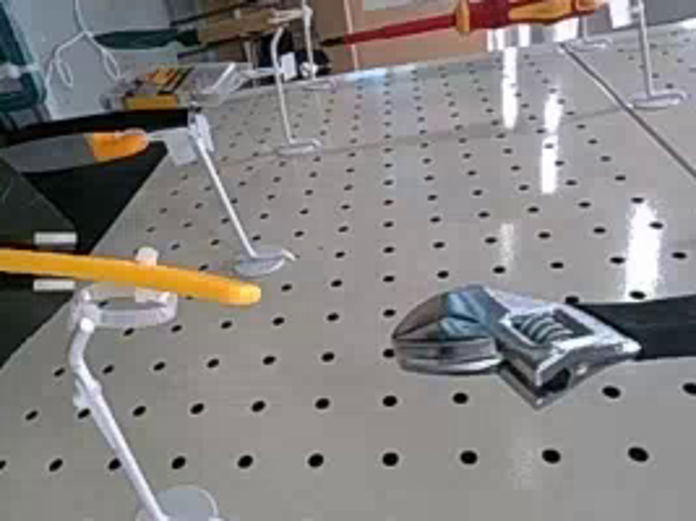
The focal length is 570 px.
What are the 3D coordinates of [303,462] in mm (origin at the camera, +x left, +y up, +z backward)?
(18, -81, -225)

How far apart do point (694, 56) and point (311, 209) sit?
1.288 ft

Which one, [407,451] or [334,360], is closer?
[407,451]

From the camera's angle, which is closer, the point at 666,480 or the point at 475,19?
the point at 666,480

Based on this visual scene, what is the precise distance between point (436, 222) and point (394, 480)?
18.7cm

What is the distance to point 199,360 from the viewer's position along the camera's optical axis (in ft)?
0.935

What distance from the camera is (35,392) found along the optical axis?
283 millimetres

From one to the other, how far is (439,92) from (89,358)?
0.418m

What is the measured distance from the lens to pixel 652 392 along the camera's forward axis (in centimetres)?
23.2

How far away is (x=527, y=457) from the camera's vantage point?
0.215 metres

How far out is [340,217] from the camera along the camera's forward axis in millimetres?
388

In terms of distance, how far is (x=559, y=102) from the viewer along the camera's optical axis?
50.1 cm

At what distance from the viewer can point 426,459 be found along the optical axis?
220 mm

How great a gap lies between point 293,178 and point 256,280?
138mm

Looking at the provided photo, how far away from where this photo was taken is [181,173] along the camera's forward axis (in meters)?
0.502

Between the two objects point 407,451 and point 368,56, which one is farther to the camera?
point 368,56

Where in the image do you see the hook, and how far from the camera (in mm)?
(118,449), 178 mm

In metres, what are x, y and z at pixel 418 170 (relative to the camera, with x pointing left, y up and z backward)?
(-0.052, 0.067, -0.428)
